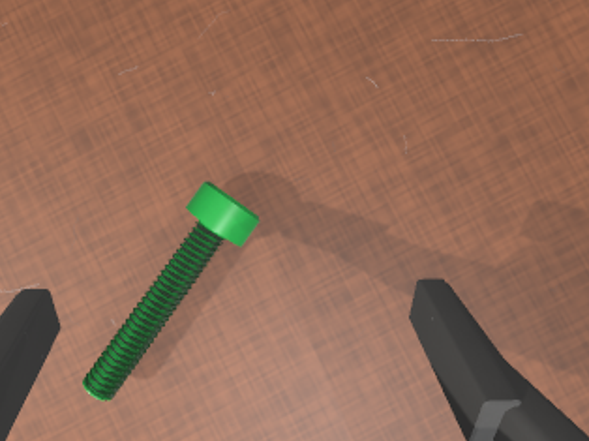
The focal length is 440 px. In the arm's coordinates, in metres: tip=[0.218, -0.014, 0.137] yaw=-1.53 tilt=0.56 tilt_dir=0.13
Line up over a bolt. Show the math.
Bolt: at (171, 286)
Where the gripper would land: (250, 272)
Offset right in the picture ~ -0.032 m
Offset up in the picture ~ -0.003 m
Picture right, in the arm's axes = (cos(yaw), sin(yaw)) = (cos(-1.53), sin(-1.53)) = (0.041, -0.999)
Picture up, in the arm's axes = (-sin(yaw), cos(yaw)) = (0.999, 0.041)
Move = offset right * picture right + offset up * picture up = -0.032 * (0.041, -0.999) + (-0.003) * (0.999, 0.041) = (-0.004, 0.032) m
Target = tip + move = (0.218, -0.014) + (-0.004, 0.032) = (0.214, 0.018) m
Distance to move = sqrt((-0.004)**2 + 0.032**2) = 0.032 m
Lined up to begin with (within 0.02 m)? 0.032 >= 0.02, so no
